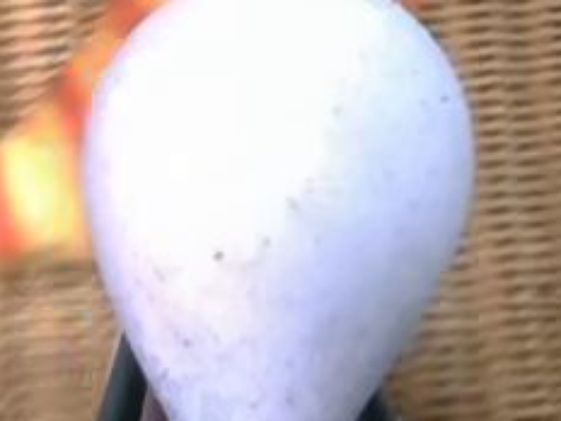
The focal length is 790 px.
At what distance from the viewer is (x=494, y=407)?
0.25m

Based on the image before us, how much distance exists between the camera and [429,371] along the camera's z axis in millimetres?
251

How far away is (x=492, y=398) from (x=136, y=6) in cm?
16.0

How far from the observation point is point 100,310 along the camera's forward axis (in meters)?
0.23

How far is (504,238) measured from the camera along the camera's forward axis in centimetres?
27.0

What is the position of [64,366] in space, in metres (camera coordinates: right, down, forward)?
(-0.063, 0.046, 0.221)

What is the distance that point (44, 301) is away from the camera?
0.23 meters

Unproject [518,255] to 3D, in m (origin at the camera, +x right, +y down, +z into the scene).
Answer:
(0.076, 0.015, 0.270)

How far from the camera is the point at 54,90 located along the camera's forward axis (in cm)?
20.7

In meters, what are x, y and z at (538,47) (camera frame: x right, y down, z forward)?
(0.087, -0.055, 0.292)

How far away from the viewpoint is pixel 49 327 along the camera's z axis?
224 millimetres

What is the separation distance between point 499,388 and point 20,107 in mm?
173

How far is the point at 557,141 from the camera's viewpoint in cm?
28.5

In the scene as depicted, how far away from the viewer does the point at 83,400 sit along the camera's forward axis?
0.22 m
